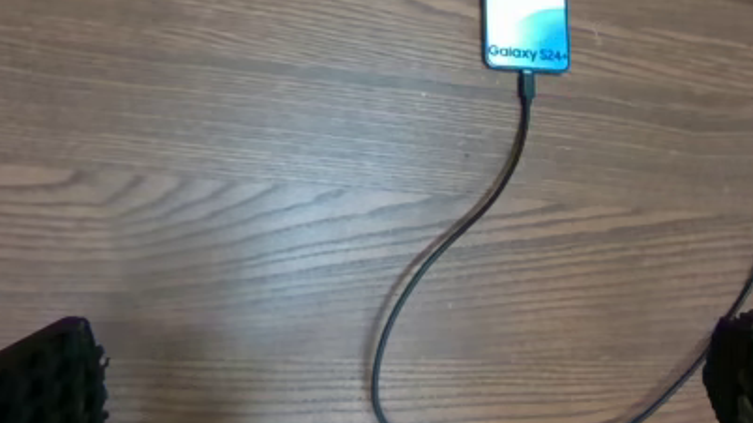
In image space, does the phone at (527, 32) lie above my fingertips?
yes

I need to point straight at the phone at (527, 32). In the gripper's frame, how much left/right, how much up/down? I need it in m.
right by 0.111 metres, down by 0.072 metres

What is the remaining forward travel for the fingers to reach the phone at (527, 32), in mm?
422 millimetres

